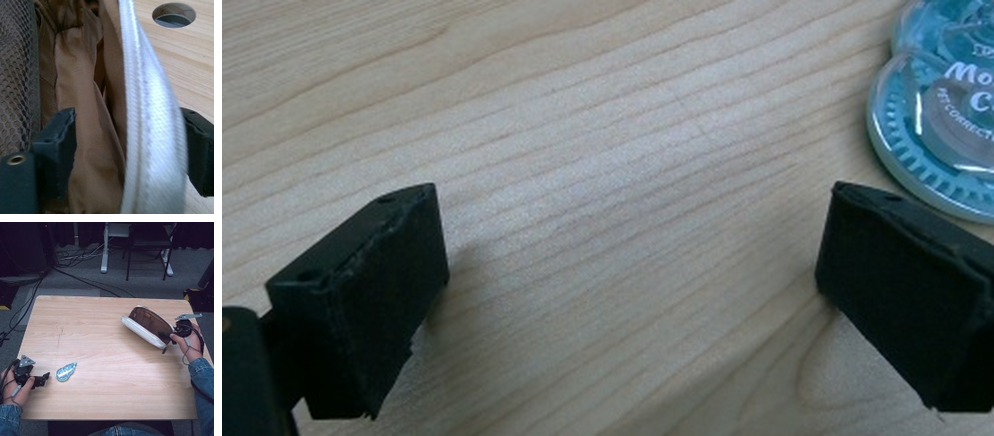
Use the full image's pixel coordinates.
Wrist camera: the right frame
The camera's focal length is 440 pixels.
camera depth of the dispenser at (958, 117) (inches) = 4.0
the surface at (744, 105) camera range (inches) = 4.6
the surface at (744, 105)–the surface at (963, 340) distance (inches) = 3.0
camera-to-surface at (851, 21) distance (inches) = 5.2
